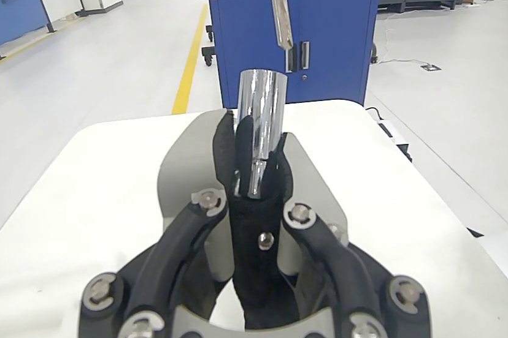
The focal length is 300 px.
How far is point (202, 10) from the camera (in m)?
4.942
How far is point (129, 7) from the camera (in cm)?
582.6
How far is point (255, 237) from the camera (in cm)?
10.7
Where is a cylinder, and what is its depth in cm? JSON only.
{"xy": [264, 89], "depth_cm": 11.5}
